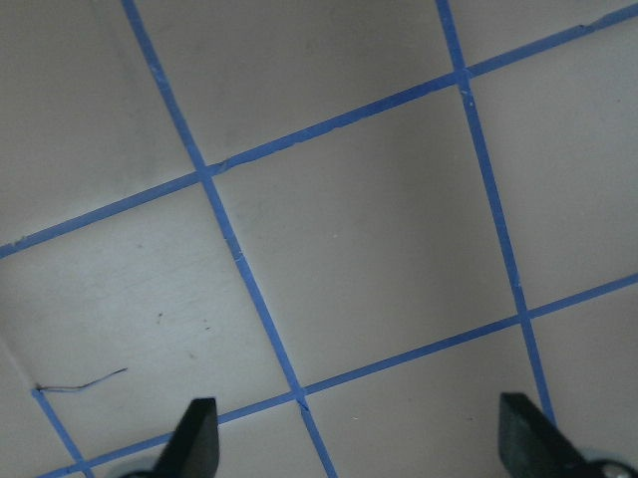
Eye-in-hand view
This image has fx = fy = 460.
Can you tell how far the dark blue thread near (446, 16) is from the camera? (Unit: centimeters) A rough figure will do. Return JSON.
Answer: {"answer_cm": 38}
